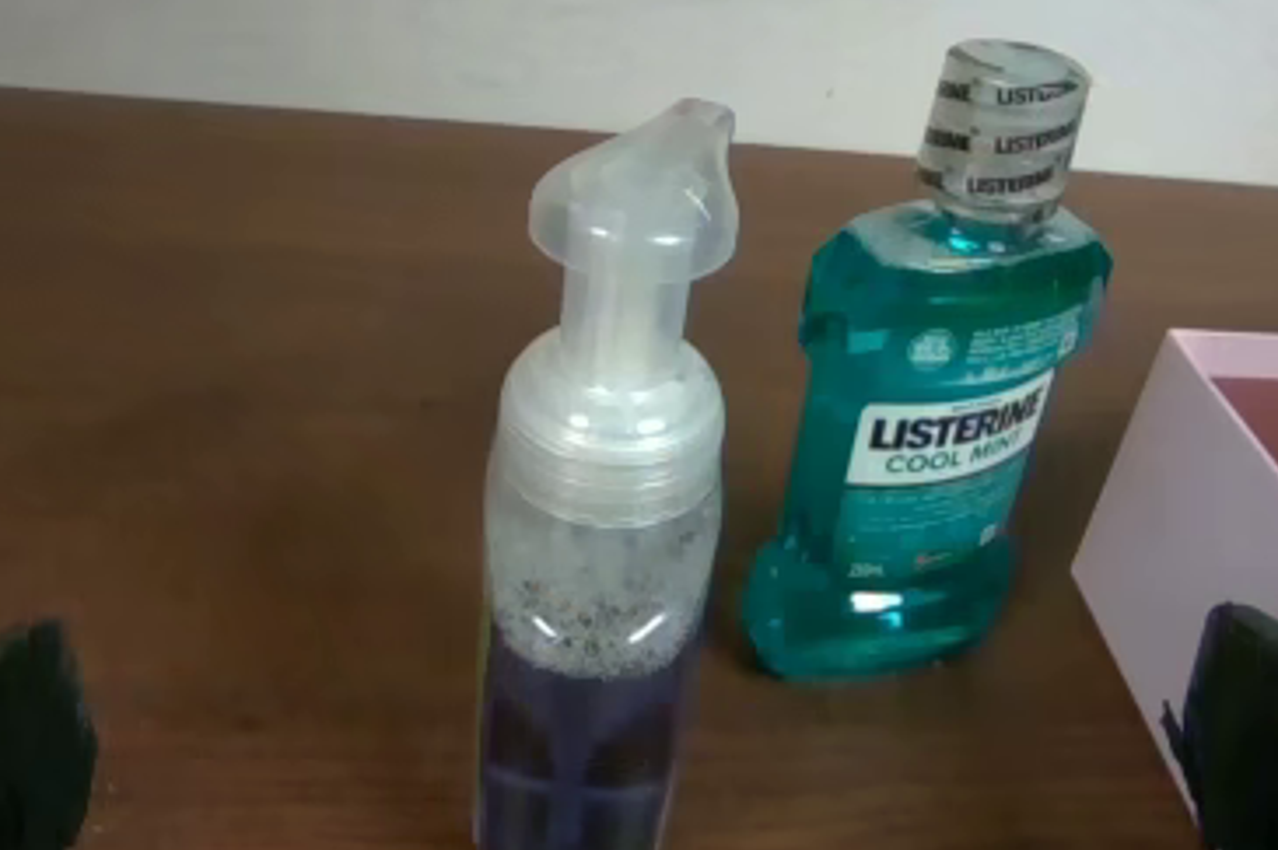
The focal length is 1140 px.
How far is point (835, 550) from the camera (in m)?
0.291
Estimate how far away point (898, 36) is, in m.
0.604
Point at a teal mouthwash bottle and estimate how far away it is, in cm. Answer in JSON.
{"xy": [961, 274], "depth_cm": 24.6}
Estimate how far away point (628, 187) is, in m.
0.187
